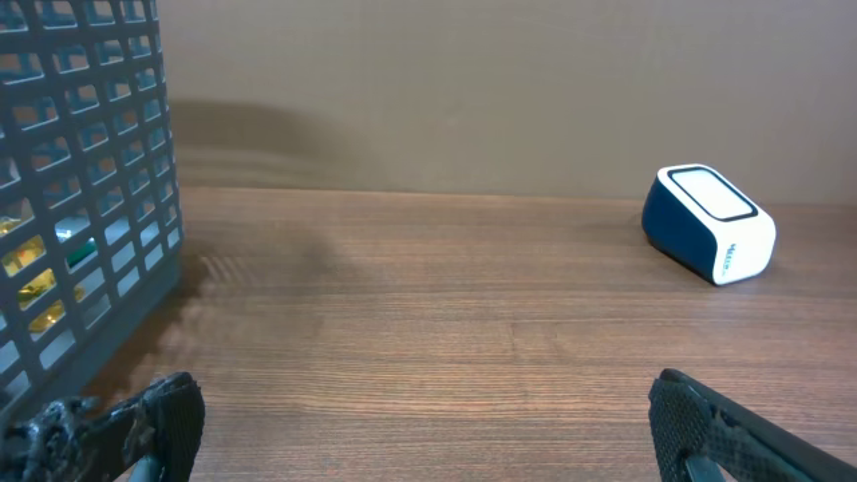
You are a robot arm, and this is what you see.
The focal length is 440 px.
which is deeper the scanner or the basket
=> the scanner
How broad is the scanner?
=> approx. 0.097 metres
